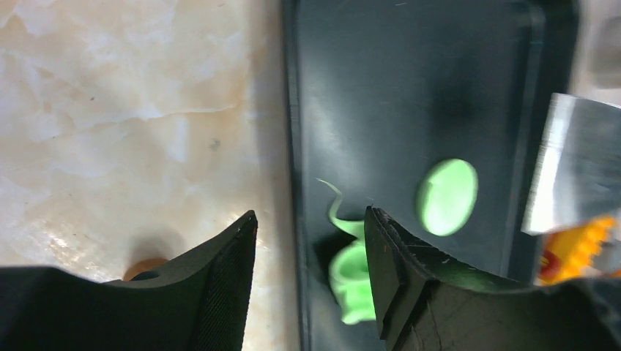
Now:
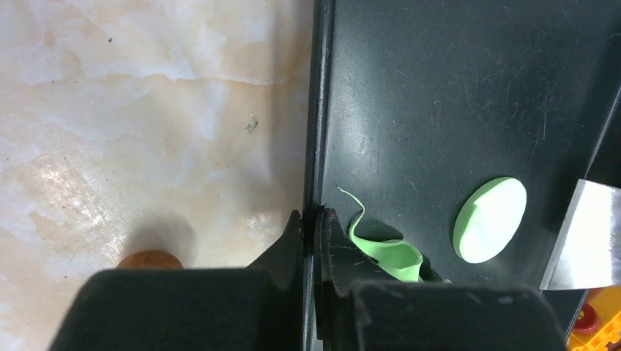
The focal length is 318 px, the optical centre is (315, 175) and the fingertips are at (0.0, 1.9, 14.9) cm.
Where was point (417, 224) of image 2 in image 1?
[385, 204]
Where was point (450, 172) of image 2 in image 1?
[405, 158]
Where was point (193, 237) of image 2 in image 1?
[183, 242]
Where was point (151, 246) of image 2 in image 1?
[149, 255]
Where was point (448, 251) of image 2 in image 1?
[416, 226]
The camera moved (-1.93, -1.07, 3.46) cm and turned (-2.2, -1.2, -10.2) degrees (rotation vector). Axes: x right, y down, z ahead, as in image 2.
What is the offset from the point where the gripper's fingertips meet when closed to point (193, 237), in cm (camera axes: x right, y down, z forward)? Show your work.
In image 1: (183, 242)
Lens distortion: small
Without the rotation = (183, 242) rotated by (2.2, 1.2, 10.2) degrees = (183, 205)
Shift in y = 205 - 237 = -32 px
Pixels from centre = 205 - 175 = 30 px
Depth = (focal length * move down - pixels from centre * move ahead) / shift = (318 * (-1.07) - 30 * 3.46) / (-32) = (-340.26 - 103.8) / (-32) = -444.06 / (-32) = 13.9 cm
Right of the camera = (x - centre x) * depth / focal length = (193 - 315) * 13.9 / 318 = -5.3 cm
Down from the camera = (y - centre y) * depth / focal length = (237 - 175) * 13.9 / 318 = 2.7 cm
From the fingertips = (right, down, depth) - fingertips = (-5.3, 2.7, 13.9) - (0.0, 1.9, 14.9) = (-5.3, 0.8, -1.0) cm
Would closing now pinch that exact spot? no
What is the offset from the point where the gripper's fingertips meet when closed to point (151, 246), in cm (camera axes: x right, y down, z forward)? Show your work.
In image 1: (149, 255)
Lens distortion: small
Without the rotation = (149, 255) rotated by (2.2, 1.2, 10.2) degrees = (148, 212)
Shift in y = 212 - 246 = -34 px
Pixels from centre = 212 - 175 = 37 px
Depth = (focal length * move down - pixels from centre * move ahead) / shift = (318 * (-1.07) - 37 * 3.46) / (-34) = (-340.26 - 128.02) / (-34) = -468.28 / (-34) = 13.8 cm
Right of the camera = (x - centre x) * depth / focal length = (151 - 315) * 13.8 / 318 = -7.1 cm
Down from the camera = (y - centre y) * depth / focal length = (246 - 175) * 13.8 / 318 = 3.1 cm
From the fingertips = (right, down, depth) - fingertips = (-7.1, 3.1, 13.8) - (0.0, 1.9, 14.9) = (-7.1, 1.2, -1.1) cm
Would closing now pinch that exact spot? no
